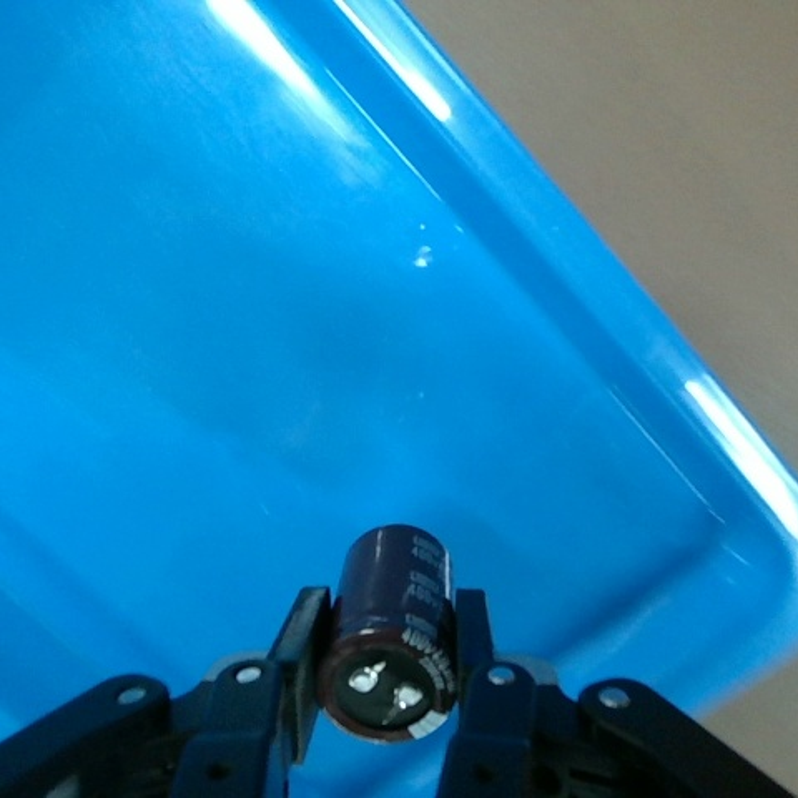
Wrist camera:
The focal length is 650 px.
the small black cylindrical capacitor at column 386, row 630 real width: 1.0 inches
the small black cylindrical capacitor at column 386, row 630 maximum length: 2.0 inches
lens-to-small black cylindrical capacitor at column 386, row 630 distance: 5.2 inches
